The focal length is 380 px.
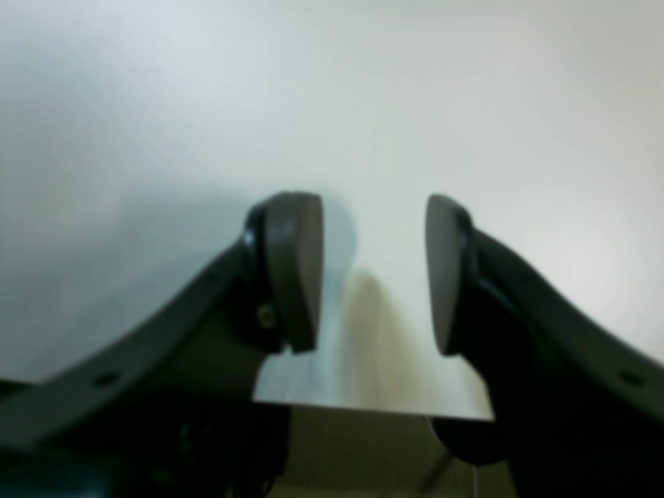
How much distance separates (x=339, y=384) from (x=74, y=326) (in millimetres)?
99

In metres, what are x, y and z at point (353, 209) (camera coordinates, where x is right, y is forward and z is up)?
(0.009, 0.143, 0.015)

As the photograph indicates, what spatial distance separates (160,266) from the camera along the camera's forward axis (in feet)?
0.478

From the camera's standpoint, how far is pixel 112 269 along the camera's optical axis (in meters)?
0.146

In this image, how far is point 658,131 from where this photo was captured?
5.56 inches

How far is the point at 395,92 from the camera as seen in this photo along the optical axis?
0.141 meters

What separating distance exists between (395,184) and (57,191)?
4.78 inches

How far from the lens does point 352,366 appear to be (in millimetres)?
146

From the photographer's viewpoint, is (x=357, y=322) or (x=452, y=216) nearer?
(x=452, y=216)

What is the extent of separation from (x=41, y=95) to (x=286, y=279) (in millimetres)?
124

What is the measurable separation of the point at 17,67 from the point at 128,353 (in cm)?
13.5

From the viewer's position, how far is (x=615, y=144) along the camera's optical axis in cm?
14.2

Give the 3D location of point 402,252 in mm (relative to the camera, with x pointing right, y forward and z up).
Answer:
(27, 144, -2)

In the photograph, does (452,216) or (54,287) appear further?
(54,287)

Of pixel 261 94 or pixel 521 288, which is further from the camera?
pixel 261 94

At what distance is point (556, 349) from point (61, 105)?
6.69 inches

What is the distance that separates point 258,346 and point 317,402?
0.210 feet

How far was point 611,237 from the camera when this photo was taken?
0.143 meters

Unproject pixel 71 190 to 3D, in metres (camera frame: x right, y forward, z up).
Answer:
(-0.092, 0.145, 0.021)

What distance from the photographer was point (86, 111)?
0.469ft

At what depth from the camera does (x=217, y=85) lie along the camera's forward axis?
0.465 feet
